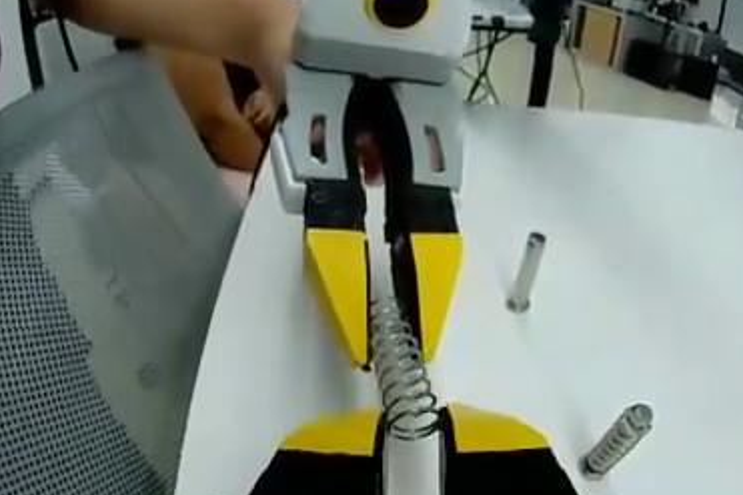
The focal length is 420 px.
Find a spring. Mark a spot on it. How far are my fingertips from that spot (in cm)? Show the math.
Where the fingertips would meet: pixel (411, 418), depth ≈ 12.5 cm
Spring: pixel (411, 413), depth ≈ 12.0 cm
Ahead = object depth − fingertip depth = 12.0 − 12.5 = -0.5 cm
Right of the fingertips ≈ 0.0 cm
Down from the fingertips ≈ -0.5 cm
Distance = √(ahead² + right² + down²) = √((-0.5)² + 0.0² + (-0.5)²) = 0.7 cm
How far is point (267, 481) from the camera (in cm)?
6.9
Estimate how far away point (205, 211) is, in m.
0.321
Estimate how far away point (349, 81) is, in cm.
18.4
